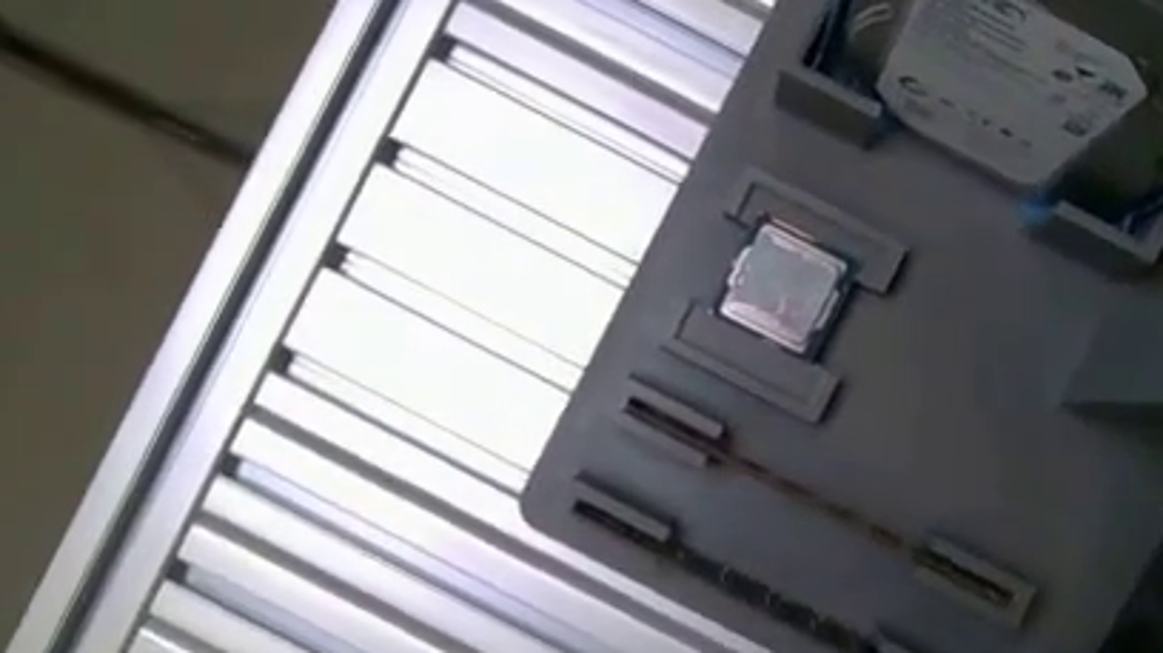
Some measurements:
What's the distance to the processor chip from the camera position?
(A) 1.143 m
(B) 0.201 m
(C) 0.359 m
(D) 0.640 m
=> (C)
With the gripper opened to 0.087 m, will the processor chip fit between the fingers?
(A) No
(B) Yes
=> (B)
